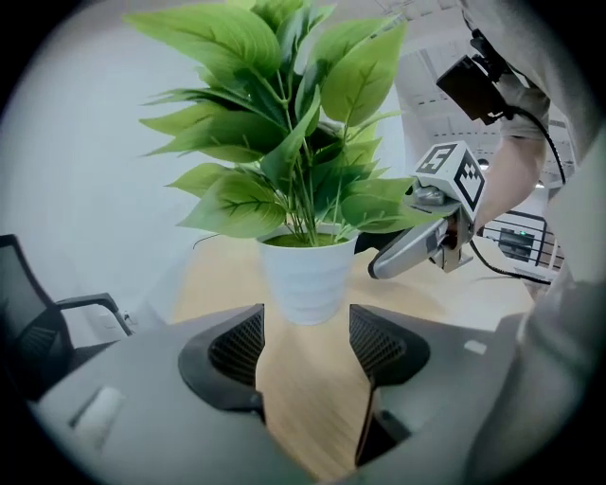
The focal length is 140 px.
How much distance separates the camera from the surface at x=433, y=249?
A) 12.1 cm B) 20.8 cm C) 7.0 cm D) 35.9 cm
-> A
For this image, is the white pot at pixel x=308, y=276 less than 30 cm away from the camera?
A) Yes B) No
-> A
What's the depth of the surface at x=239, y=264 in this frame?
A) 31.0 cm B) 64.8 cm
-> A
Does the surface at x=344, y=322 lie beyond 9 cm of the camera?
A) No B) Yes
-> B
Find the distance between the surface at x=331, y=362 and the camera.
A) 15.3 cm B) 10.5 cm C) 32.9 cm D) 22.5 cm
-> B
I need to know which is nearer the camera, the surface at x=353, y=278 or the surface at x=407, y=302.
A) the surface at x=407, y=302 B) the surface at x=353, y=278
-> A
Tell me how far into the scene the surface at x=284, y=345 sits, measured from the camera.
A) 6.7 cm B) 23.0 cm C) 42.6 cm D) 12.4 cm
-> D
